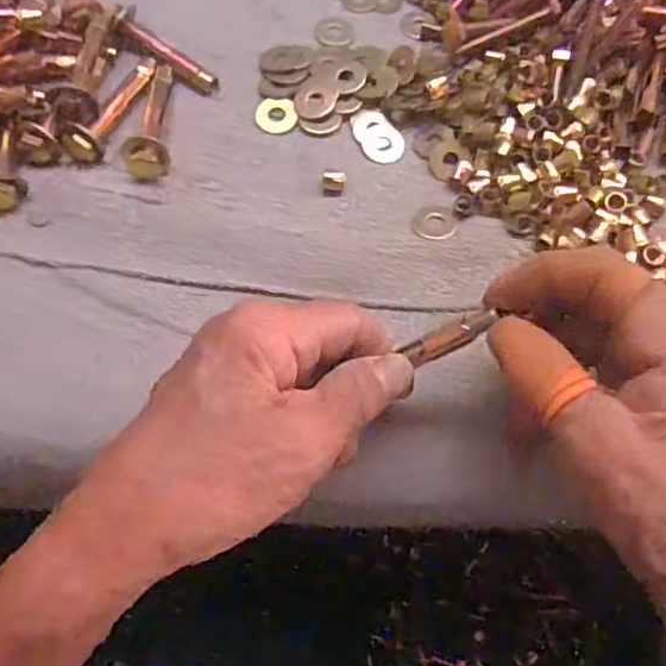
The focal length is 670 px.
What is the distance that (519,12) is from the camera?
34.2cm

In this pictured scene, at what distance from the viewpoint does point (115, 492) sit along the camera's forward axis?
195 mm

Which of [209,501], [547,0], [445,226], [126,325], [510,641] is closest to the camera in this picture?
[209,501]

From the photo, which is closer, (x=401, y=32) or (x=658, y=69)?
(x=658, y=69)

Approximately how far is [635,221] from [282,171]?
0.169 metres

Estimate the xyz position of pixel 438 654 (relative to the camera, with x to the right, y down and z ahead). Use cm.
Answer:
(6.9, 20.8, 44.5)

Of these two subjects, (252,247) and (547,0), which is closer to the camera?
(252,247)

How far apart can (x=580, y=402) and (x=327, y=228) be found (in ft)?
0.475

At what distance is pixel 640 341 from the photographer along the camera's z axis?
0.198 metres

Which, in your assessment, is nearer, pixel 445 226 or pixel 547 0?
pixel 445 226

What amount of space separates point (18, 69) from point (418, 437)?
0.799ft

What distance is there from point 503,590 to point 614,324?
1.057 ft

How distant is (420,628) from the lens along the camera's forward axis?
45.4 cm

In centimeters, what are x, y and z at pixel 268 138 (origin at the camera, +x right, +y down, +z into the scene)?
(-3.2, -9.6, 32.5)

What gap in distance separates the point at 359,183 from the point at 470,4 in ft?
0.441

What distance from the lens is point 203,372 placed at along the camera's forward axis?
0.206 meters

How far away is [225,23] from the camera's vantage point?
35.0 cm

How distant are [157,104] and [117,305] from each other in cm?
11.0

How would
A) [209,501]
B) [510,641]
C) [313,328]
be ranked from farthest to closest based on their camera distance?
[510,641]
[313,328]
[209,501]

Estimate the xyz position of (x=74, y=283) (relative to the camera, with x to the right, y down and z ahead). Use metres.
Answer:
(-0.104, -0.021, 0.278)

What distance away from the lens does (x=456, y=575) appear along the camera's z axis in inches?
18.30

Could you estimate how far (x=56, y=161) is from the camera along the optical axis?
307 millimetres

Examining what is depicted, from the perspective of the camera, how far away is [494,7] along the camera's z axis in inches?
13.72
